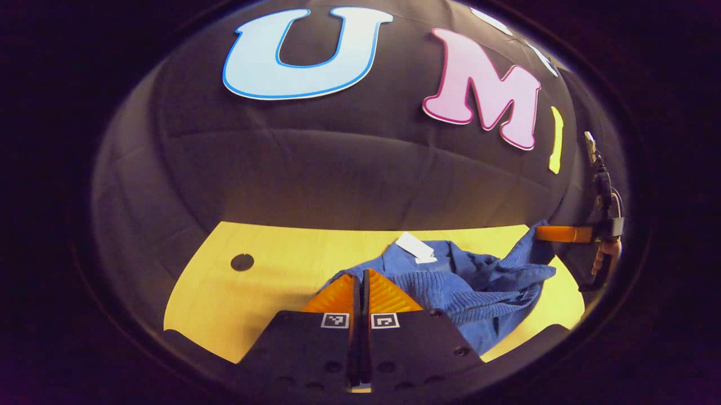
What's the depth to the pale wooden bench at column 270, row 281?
298 mm

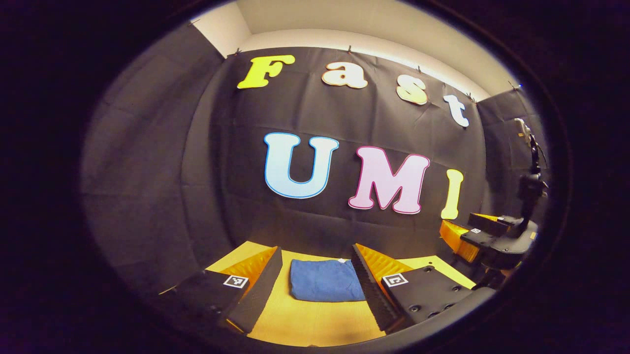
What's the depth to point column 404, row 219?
600 mm

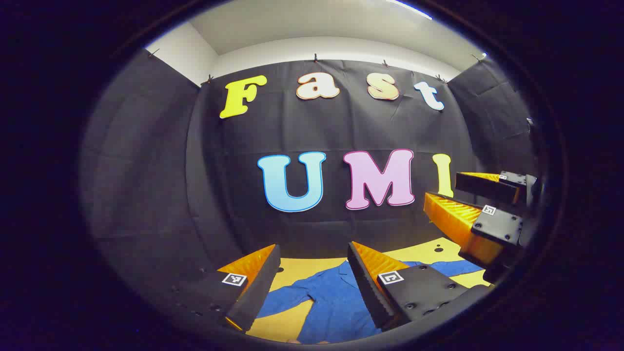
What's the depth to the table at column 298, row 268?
610 mm

